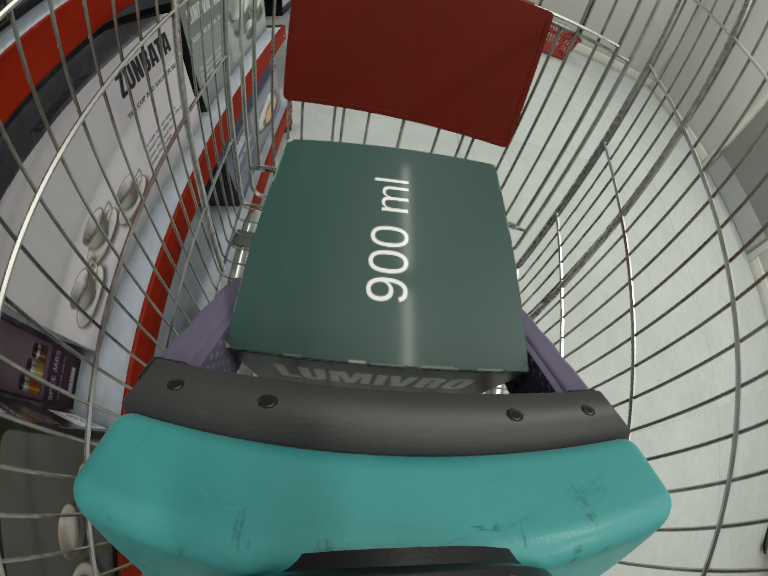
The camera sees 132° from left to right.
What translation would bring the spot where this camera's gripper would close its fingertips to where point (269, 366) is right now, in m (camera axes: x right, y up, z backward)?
(-0.043, -0.037, 0.077)

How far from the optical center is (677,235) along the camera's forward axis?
0.189 metres

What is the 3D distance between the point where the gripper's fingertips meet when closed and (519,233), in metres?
0.980

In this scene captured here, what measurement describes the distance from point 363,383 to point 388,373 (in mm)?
26

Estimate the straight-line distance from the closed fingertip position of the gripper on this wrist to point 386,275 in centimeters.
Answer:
7.7

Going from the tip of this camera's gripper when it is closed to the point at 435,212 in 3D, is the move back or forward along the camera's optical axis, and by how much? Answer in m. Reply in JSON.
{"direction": "back", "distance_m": 0.059}

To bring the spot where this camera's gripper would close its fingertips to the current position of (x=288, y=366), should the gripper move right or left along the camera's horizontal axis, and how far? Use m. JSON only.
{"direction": "left", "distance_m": 0.034}

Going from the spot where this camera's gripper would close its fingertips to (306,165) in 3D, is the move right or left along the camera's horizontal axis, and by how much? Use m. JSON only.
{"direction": "left", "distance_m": 0.034}

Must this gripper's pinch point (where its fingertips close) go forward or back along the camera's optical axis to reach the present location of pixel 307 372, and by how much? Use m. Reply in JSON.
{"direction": "back", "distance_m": 0.074}

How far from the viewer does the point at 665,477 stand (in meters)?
0.734

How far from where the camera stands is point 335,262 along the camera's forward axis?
131mm

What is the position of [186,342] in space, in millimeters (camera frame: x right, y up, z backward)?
(-68, -19, -99)

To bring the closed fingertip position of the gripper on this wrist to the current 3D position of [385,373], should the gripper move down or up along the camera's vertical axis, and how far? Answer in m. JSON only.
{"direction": "down", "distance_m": 0.038}

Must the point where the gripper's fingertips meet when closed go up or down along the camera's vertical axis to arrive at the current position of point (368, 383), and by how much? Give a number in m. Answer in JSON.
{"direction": "down", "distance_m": 0.048}

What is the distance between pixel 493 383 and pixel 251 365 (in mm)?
106

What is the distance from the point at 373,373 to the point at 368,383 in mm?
22

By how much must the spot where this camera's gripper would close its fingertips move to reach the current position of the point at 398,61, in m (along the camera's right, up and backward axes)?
(0.019, 0.227, -0.077)

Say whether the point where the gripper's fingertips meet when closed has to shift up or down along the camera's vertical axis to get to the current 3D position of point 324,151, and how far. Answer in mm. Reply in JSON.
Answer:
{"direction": "up", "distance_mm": 66}

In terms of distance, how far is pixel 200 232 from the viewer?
77.3cm

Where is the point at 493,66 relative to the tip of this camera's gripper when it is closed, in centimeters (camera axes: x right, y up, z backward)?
(11.5, 21.9, -6.3)
